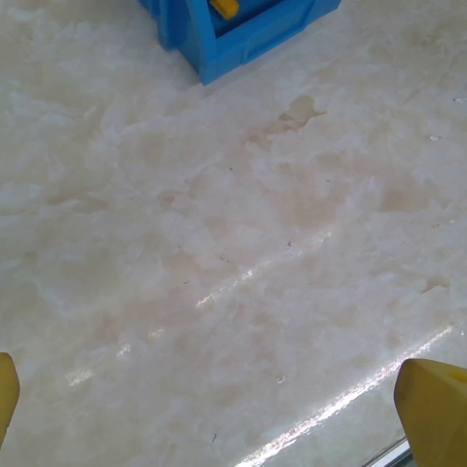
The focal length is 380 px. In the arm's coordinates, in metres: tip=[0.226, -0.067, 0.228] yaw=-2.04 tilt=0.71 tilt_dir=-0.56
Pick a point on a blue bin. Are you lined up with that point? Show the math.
Blue bin: at (215, 44)
Spot straight below the gripper: (184, 346)
Gap right in the image ≈ 0.018 m
Gap up in the image ≈ 0.224 m
Image right, in the arm's axes = (cos(yaw), sin(yaw)) = (cos(-2.04), sin(-2.04)) = (-0.452, -0.892)
Image up, in the arm's axes = (-sin(yaw), cos(yaw)) = (0.892, -0.452)
Move = gap right × image right + gap up × image up = 0.018 × (-0.452, -0.892) + 0.224 × (0.892, -0.452) = (0.192, -0.117) m
Target = tip + move = (0.226, -0.067) + (0.192, -0.117) = (0.418, -0.184) m
Distance to move = √(0.192² + (-0.117)²) = 0.225 m
Lined up (within 0.02 m)? 0.225 ≥ 0.02, so no
